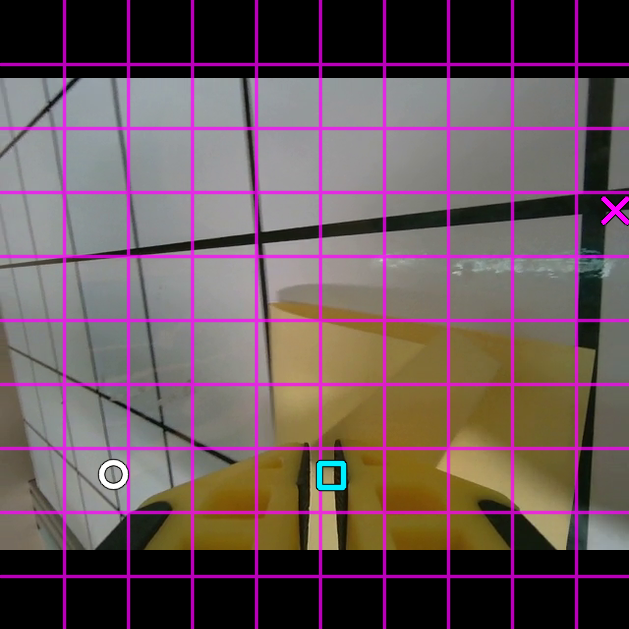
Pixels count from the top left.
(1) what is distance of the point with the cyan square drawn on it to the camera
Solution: 13.5 centimetres
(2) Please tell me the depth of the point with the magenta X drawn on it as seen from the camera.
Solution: 7.3 centimetres
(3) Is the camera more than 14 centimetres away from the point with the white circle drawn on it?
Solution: yes
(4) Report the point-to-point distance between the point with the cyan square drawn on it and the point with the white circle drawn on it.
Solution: 24.6 centimetres
